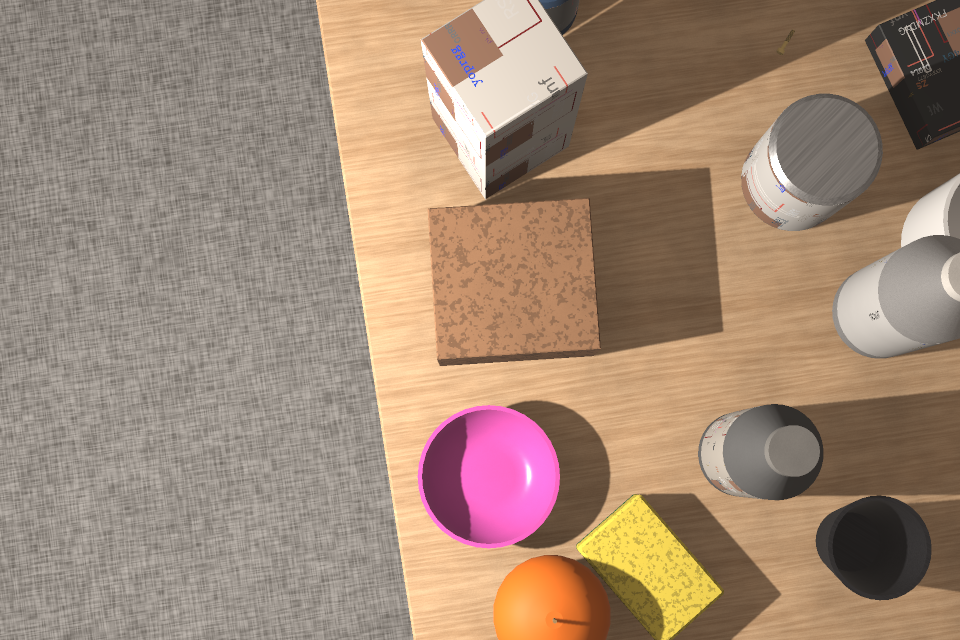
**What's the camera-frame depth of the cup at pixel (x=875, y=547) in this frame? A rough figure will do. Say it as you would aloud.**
one hundred one centimetres

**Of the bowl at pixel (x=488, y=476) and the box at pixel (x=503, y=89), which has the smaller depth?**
the box

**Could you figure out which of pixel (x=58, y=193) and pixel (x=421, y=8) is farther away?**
pixel (x=58, y=193)

